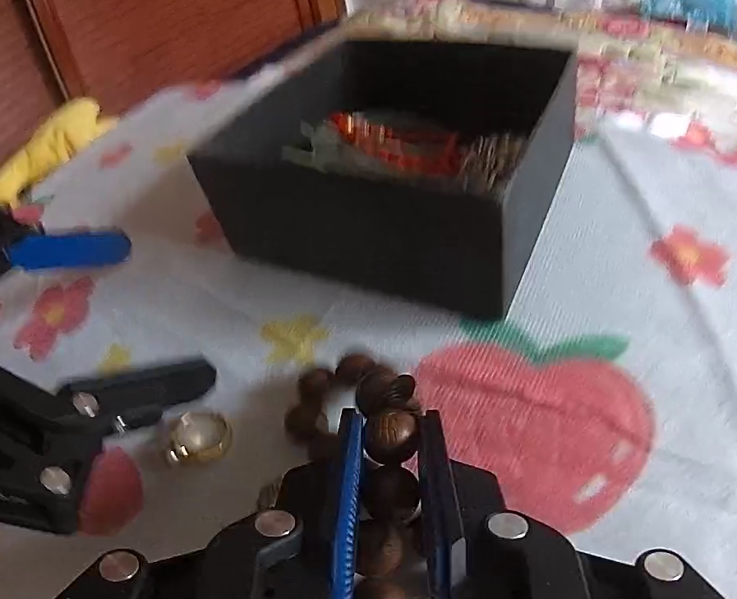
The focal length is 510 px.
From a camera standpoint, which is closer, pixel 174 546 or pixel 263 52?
pixel 174 546

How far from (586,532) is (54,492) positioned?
0.136m

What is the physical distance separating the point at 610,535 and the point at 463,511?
0.210ft

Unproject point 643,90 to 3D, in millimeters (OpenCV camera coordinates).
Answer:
(532, -409, 821)

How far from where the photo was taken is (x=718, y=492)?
4.46 inches

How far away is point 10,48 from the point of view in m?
0.636

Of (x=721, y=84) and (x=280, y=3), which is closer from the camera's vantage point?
(x=721, y=84)

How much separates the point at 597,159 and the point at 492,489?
196 mm

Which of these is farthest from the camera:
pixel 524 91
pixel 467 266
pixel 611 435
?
pixel 524 91

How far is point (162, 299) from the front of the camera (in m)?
0.217

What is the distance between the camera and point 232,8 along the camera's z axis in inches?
39.67

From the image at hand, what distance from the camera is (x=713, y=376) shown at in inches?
5.44

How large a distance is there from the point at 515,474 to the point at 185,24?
3.598ft

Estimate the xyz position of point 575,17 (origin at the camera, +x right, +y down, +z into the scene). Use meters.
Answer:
(0.527, -0.732, 1.084)

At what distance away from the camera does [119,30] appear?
2.592ft

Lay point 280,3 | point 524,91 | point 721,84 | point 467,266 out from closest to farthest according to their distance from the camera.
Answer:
point 467,266 < point 524,91 < point 721,84 < point 280,3

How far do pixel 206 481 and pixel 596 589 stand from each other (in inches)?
4.90

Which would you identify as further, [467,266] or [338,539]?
[467,266]

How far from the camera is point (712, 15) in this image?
125.2cm

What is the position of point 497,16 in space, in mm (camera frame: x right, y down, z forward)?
(329, -739, 1144)

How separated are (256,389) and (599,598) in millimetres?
134

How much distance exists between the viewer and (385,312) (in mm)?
186

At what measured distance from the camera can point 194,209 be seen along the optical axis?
26.3cm
